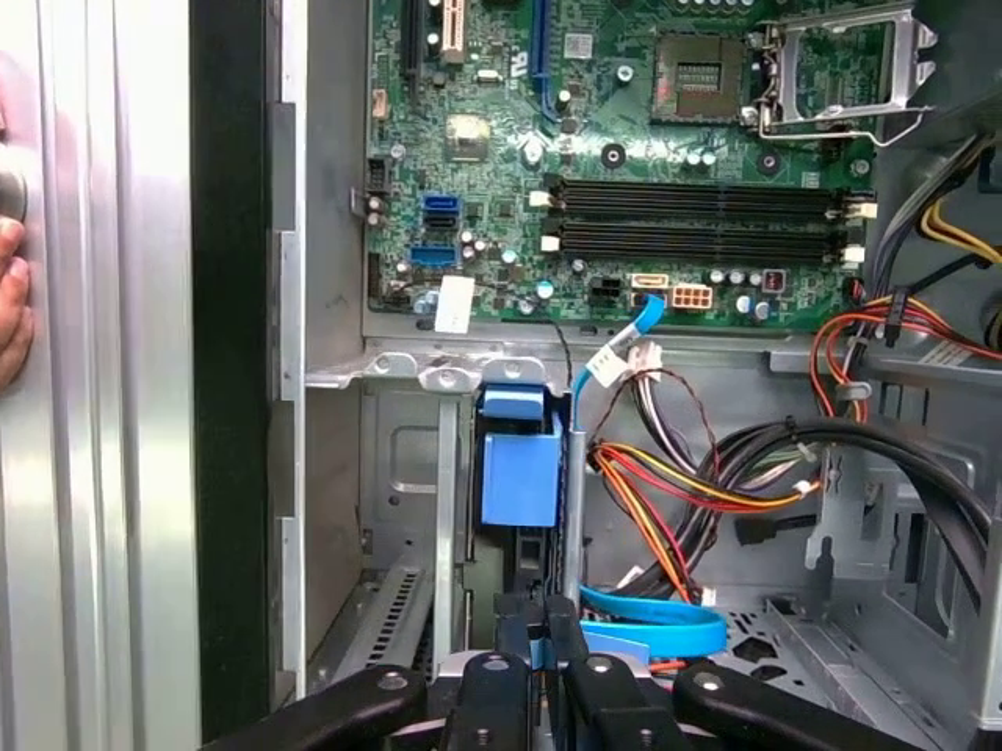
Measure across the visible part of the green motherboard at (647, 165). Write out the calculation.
Real size ≈ 24.3 cm
Opposite edges: (368, 165), (871, 165)
Apparent size = 871 − 368 = 503 px
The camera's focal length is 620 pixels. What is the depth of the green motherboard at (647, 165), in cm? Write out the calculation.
Distance from the camera = focal length × real size ÷ apparent size = 620 × 24.3 ÷ 503 = 30.0 cm
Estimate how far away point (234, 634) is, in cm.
16.6
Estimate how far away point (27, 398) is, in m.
0.34
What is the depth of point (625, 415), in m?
0.32
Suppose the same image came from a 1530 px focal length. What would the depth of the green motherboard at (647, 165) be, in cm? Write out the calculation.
Distance from the camera = focal length × real size ÷ apparent size = 1530 × 24.3 ÷ 503 = 73.9 cm
